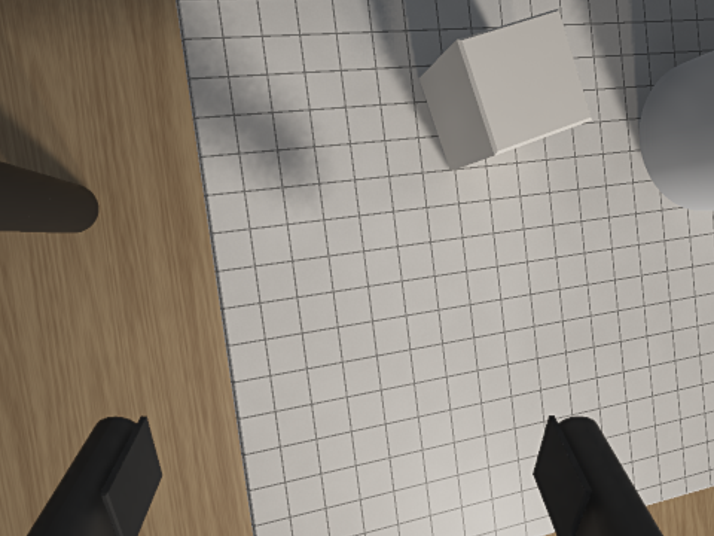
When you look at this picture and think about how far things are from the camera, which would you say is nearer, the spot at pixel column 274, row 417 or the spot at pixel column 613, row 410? the spot at pixel column 274, row 417
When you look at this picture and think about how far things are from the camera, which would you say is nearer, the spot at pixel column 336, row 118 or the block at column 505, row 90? the block at column 505, row 90
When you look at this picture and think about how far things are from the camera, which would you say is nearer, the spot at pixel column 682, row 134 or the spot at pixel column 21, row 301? the spot at pixel column 682, row 134
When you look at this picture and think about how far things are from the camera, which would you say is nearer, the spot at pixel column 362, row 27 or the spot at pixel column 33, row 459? the spot at pixel column 362, row 27
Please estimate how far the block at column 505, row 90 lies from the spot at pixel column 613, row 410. 0.179m
